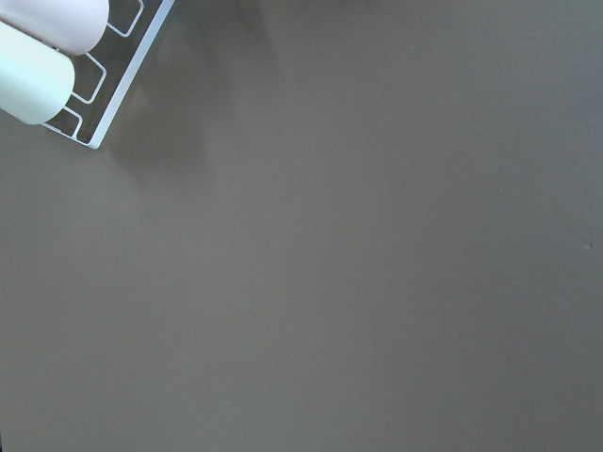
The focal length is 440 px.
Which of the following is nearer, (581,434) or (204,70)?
(581,434)

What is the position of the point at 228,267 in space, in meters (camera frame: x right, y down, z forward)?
(-0.072, 0.039, 0.432)

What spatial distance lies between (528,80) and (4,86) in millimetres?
463

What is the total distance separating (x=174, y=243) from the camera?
45.0 cm

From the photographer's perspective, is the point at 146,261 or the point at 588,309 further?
the point at 146,261

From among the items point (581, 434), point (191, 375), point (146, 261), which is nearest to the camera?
point (581, 434)

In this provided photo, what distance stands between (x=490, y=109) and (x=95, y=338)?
0.45 meters

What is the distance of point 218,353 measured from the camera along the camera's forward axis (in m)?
0.42

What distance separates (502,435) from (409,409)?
75 millimetres

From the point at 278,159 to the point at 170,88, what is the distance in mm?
154

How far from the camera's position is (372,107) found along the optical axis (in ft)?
1.39

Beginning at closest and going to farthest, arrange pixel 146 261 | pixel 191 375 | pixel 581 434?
1. pixel 581 434
2. pixel 191 375
3. pixel 146 261

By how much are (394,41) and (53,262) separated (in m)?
0.43

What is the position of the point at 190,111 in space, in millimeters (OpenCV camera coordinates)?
(-119, -125, 470)

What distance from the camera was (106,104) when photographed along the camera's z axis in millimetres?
489

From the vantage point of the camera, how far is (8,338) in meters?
0.48

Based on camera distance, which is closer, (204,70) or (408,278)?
(408,278)

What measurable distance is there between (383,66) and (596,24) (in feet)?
0.62

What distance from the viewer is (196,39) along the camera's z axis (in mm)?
482

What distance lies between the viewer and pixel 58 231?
0.49m

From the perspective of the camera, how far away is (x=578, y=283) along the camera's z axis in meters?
0.36

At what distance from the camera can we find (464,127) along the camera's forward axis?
0.40 m

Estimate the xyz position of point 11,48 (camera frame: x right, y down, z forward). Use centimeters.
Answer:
(-24.8, -15.4, 37.1)
